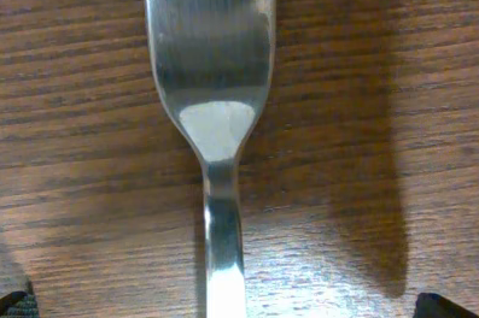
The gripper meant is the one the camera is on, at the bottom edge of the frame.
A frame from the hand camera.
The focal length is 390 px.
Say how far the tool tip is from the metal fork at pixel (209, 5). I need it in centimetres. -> 6.9 centimetres.
